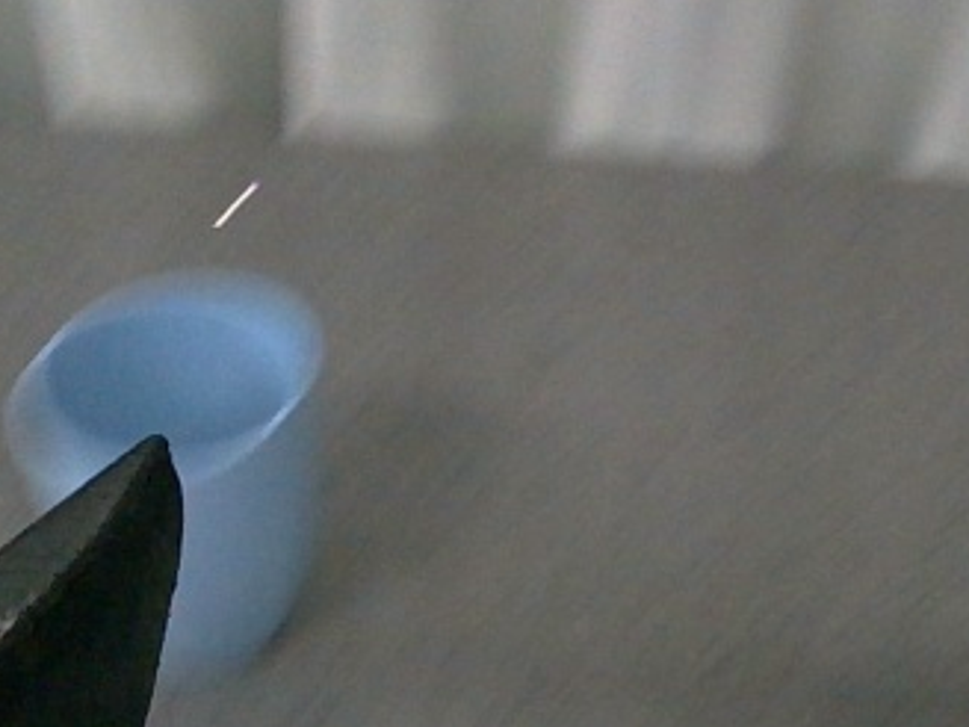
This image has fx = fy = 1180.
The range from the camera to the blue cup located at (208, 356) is 37.2 centimeters.
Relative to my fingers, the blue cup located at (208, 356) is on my left.
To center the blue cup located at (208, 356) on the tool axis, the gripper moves 11.5 centimeters left and 15.1 centimeters down.
